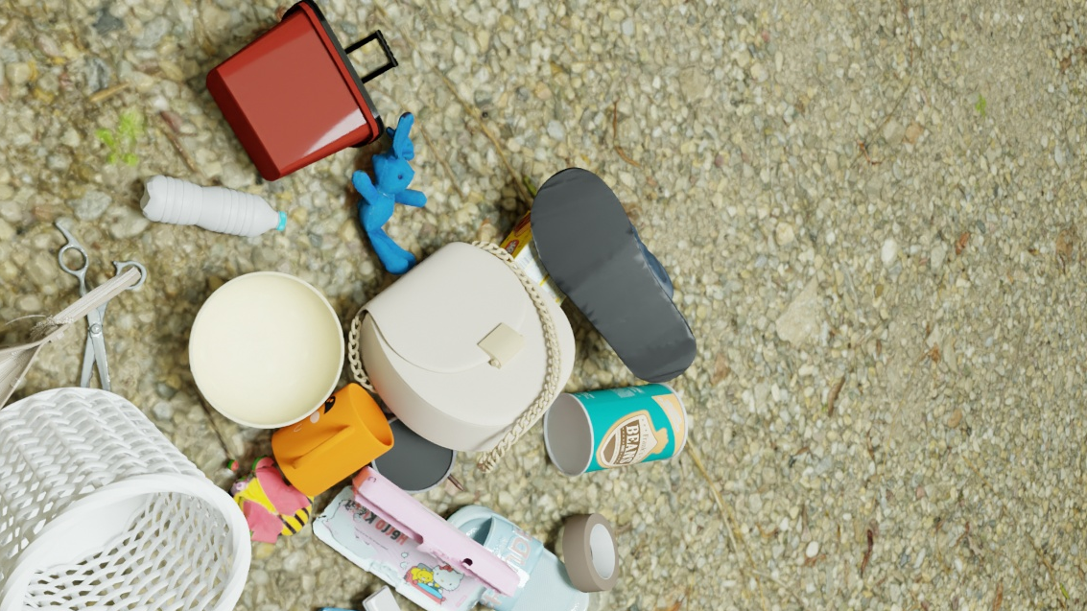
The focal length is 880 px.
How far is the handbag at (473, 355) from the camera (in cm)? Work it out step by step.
Edges: (394, 281), (540, 418)
Real size ~ 21.2 cm
Apparent size = sqrt((540 - 394)**2 + (418 - 281)**2) = 200 px
Distance from the camera = focal length * real size / apparent size = 880 * 21.2 / 200 = 93.3 cm
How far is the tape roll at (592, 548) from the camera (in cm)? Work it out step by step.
Edges: (589, 514), (589, 592)
Real size ~ 9.6 cm
Apparent size = 592 - 514 = 78 px
Distance from the camera = focal length * real size / apparent size = 880 * 9.6 / 78 = 108.3 cm
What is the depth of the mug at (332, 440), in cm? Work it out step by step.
Edges: (282, 472), (380, 408)
Real size ~ 11.7 cm
Apparent size = sqrt((380 - 282)**2 + (472 - 408)**2) = 117 px
Distance from the camera = focal length * real size / apparent size = 880 * 11.7 / 117 = 88.0 cm
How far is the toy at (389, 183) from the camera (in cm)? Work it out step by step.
Edges: (395, 128), (415, 263)
Real size ~ 14.6 cm
Apparent size = sqrt((415 - 395)**2 + (263 - 128)**2) = 136 px
Distance from the camera = focal length * real size / apparent size = 880 * 14.6 / 136 = 94.5 cm
